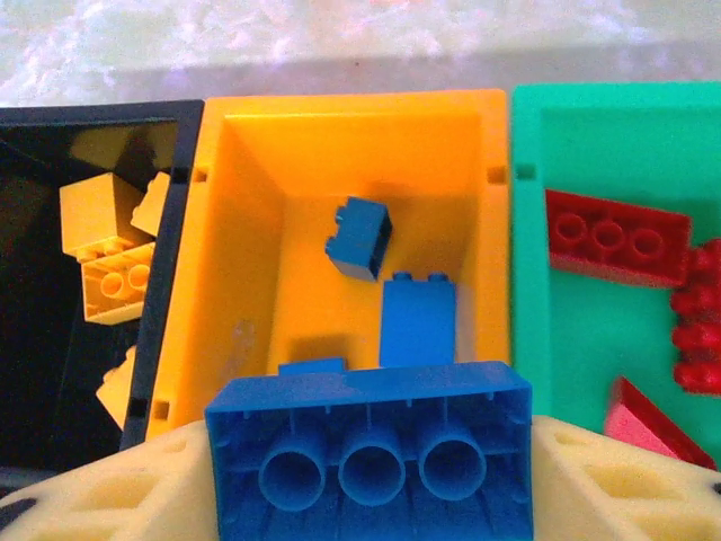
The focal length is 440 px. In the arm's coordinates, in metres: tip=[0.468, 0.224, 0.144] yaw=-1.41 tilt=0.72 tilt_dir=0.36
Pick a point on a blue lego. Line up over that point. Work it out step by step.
Blue lego: at (373, 428)
Going straight down, the gripper lands at: (371, 443)
Offset right in the image ≈ 0.003 m
Offset up in the image ≈ 0.004 m
Image right, in the arm's axes = (cos(yaw), sin(yaw)) = (cos(-1.41), sin(-1.41)) = (0.160, -0.987)
Image up, in the arm's axes = (-sin(yaw), cos(yaw)) = (0.987, 0.160)
Move = offset right × image right + offset up × image up = 0.003 × (0.160, -0.987) + 0.004 × (0.987, 0.160) = (0.004, -0.002) m
New position = tip + move = (0.468, 0.224) + (0.004, -0.002) = (0.472, 0.222) m
Length of the move = √(0.004² + (-0.002)²) = 0.004 m
Lined up already (within 0.02 m)? 0.004 < 0.02, so yes
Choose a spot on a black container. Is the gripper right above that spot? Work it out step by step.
Black container: at (34, 294)
Going straight down, the gripper lands at: (371, 443)
Offset right in the image ≈ -0.193 m
Offset up in the image ≈ 0.063 m
Image right, in the arm's axes = (cos(yaw), sin(yaw)) = (cos(-1.41), sin(-1.41)) = (0.160, -0.987)
Image up, in the arm's axes = (-sin(yaw), cos(yaw)) = (0.987, 0.160)
Move = offset right × image right + offset up × image up = -0.193 × (0.160, -0.987) + 0.063 × (0.987, 0.160) = (0.031, 0.201) m
New position = tip + move = (0.468, 0.224) + (0.031, 0.201) = (0.499, 0.425) m
Length of the move = √(0.031² + 0.201²) = 0.203 m
Lined up (within 0.02 m)? 0.203 ≥ 0.02, so no
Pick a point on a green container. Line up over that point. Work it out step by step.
Green container: at (585, 349)
Going straight down, the gripper lands at: (371, 443)
Offset right in the image ≈ 0.081 m
Offset up in the image ≈ 0.028 m
Image right, in the arm's axes = (cos(yaw), sin(yaw)) = (cos(-1.41), sin(-1.41)) = (0.160, -0.987)
Image up, in the arm's axes = (-sin(yaw), cos(yaw)) = (0.987, 0.160)
Move = offset right × image right + offset up × image up = 0.081 × (0.160, -0.987) + 0.028 × (0.987, 0.160) = (0.041, -0.075) m
New position = tip + move = (0.468, 0.224) + (0.041, -0.075) = (0.509, 0.149) m
Length of the move = √(0.041² + (-0.075)²) = 0.085 m
Lined up already (within 0.02 m)? 0.085 ≥ 0.02, so no
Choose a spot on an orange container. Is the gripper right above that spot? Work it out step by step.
Orange container: at (242, 258)
Going straight down, the gripper lands at: (371, 443)
Offset right in the image ≈ -0.069 m
Offset up in the image ≈ 0.069 m
Image right, in the arm's axes = (cos(yaw), sin(yaw)) = (cos(-1.41), sin(-1.41)) = (0.160, -0.987)
Image up, in the arm's axes = (-sin(yaw), cos(yaw)) = (0.987, 0.160)
Move = offset right × image right + offset up × image up = -0.069 × (0.160, -0.987) + 0.069 × (0.987, 0.160) = (0.057, 0.079) m
New position = tip + move = (0.468, 0.224) + (0.057, 0.079) = (0.525, 0.303) m
Length of the move = √(0.057² + 0.079²) = 0.097 m
Lined up (within 0.02 m)? 0.097 ≥ 0.02, so no
